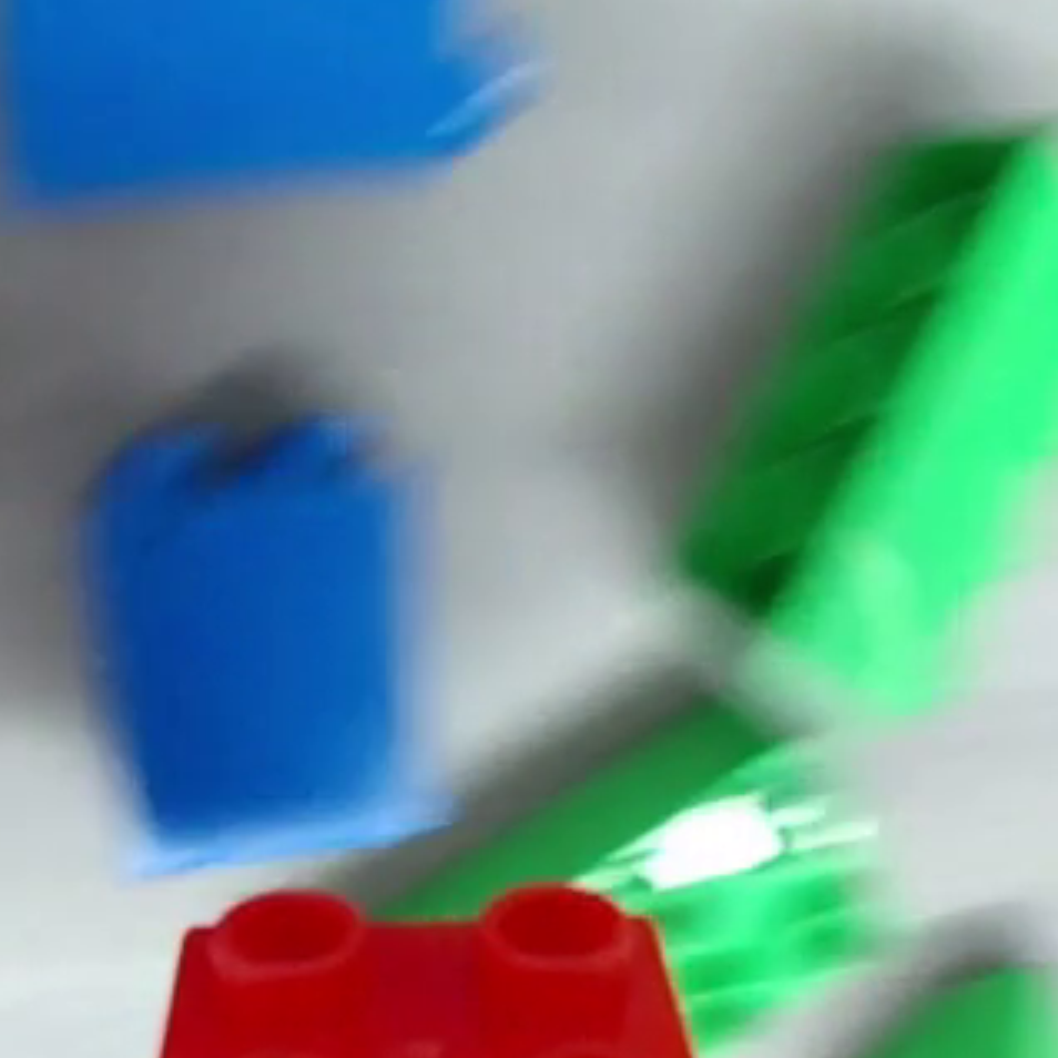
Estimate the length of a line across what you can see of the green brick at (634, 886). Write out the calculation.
True size ~ 3.5 cm
Edges: (573, 789), (730, 1037)
Size in pixels = sqrt((730 - 573)**2 + (1037 - 789)**2) = 294 px
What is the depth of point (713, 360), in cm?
15.4
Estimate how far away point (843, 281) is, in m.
0.150
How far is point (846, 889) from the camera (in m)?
0.157
